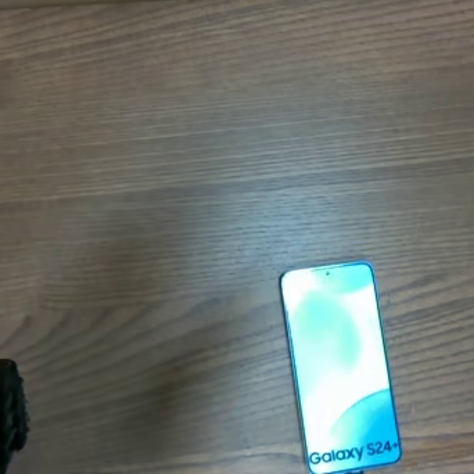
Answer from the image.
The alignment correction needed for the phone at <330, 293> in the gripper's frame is 7 cm to the right and 13 cm down.
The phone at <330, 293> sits 27 cm from the gripper's fingertips.
